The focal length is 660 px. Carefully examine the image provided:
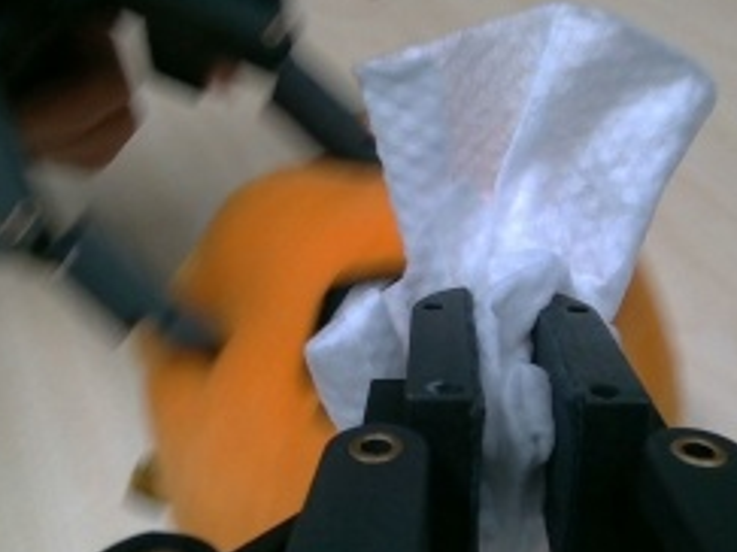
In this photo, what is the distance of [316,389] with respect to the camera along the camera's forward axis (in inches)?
4.06

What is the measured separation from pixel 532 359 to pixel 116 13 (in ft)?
0.46

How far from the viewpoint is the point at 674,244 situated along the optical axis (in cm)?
24.0

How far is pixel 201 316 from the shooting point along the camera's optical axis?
127 millimetres

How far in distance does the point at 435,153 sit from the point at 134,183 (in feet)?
0.74

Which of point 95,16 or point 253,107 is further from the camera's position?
point 253,107

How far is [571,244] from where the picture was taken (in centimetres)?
10.7

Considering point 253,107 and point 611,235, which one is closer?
point 611,235

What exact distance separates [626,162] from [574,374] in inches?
1.91

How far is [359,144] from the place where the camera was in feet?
0.56

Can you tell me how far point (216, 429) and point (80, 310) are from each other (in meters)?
0.17

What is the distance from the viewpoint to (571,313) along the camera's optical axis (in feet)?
0.30

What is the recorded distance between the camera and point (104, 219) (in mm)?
291

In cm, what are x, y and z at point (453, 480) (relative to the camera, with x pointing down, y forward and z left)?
(2.3, 7.1, -0.9)

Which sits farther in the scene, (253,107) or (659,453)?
(253,107)

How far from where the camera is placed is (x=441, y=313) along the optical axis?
9.0cm

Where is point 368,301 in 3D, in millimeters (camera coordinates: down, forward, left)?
(4, 101, 0)

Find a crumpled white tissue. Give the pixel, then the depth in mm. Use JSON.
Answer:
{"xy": [535, 159], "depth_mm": 109}
